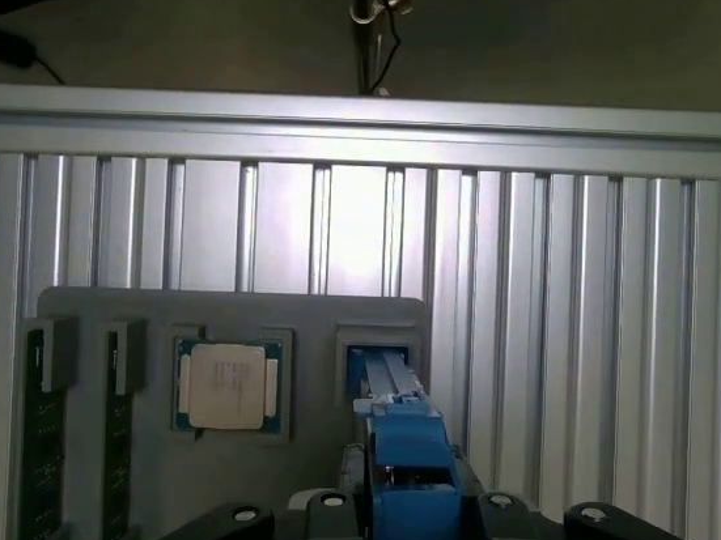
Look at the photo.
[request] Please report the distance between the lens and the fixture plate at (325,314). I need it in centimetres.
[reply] Approximately 26.9cm
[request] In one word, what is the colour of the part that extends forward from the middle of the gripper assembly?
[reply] Blue
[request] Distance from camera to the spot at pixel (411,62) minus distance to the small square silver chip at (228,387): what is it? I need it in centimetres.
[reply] Approximately 82.9cm
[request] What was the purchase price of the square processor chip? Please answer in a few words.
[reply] The photograph cannot show that.
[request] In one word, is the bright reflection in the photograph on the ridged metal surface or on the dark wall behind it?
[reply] Surface
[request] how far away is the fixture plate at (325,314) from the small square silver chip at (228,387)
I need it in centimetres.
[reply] Approximately 6.0cm
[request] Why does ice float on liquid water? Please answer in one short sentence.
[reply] Ice floats because it is less dense than liquid water.
